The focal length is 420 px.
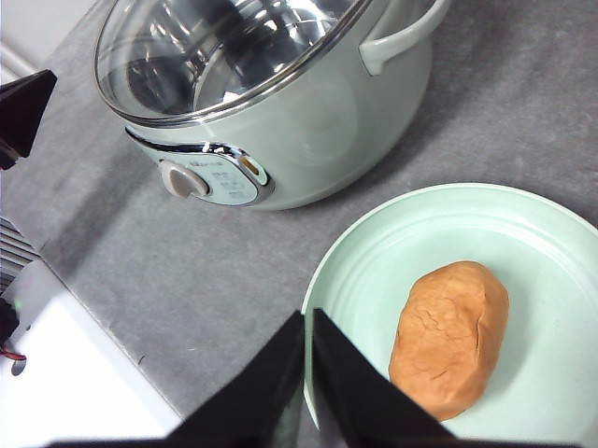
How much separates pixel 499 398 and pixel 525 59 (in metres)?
0.258

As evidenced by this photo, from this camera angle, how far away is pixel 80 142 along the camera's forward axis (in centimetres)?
55.3

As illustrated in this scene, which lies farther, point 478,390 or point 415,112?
point 415,112

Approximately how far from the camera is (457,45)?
0.372m

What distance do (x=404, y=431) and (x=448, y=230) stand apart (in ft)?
0.803

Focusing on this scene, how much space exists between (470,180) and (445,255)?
0.063m

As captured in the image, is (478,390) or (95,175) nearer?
(478,390)

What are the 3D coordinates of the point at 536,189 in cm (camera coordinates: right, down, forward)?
(15.7, -2.3, 29.1)

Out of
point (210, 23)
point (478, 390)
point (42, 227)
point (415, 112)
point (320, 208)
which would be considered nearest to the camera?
point (478, 390)

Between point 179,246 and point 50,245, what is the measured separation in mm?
188

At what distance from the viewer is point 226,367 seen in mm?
330

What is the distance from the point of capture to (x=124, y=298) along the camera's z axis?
404 mm

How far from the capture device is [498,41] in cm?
35.6

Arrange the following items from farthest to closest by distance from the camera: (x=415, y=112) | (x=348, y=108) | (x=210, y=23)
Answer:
(x=210, y=23) → (x=415, y=112) → (x=348, y=108)

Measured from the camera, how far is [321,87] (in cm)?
25.0

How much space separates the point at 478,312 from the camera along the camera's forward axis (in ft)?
0.728

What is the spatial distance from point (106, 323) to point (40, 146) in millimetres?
332

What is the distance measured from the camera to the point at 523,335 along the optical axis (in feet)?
0.833

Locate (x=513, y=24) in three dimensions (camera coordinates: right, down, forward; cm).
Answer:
(17.3, -16.7, 35.7)

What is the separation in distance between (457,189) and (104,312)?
337mm

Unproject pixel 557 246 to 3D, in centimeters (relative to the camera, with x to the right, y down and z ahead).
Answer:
(15.3, 1.5, 26.1)

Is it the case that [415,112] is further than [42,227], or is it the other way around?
[42,227]

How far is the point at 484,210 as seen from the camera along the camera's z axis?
286 mm
